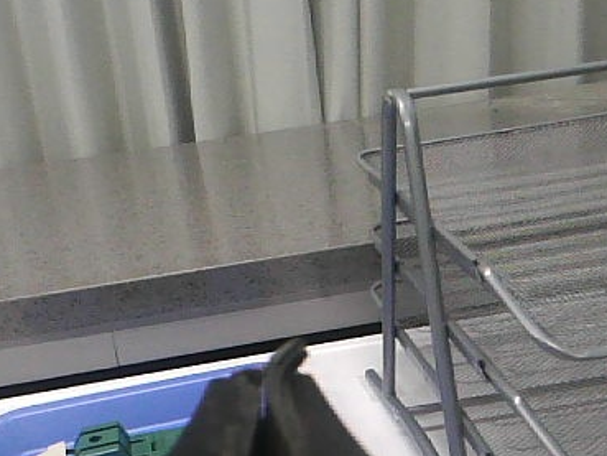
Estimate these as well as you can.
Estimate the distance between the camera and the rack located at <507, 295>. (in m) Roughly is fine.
0.4 meters
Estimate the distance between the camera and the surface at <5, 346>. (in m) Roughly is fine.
0.7 meters
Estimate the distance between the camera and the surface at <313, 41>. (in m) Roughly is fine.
1.3 meters
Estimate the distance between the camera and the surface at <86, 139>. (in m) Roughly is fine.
1.3 meters
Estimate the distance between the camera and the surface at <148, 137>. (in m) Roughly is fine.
1.3 meters
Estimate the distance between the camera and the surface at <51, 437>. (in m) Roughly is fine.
0.6 meters
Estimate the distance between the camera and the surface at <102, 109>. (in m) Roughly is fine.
1.3 meters
